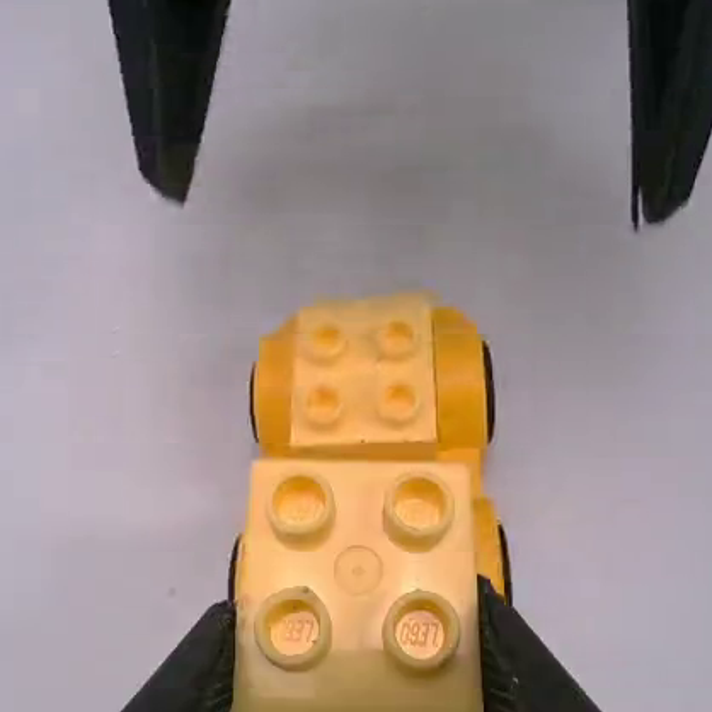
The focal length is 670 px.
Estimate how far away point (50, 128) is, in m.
0.27
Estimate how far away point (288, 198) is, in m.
0.23
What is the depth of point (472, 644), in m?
0.09
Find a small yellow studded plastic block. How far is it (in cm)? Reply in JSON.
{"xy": [358, 660], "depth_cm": 8.4}
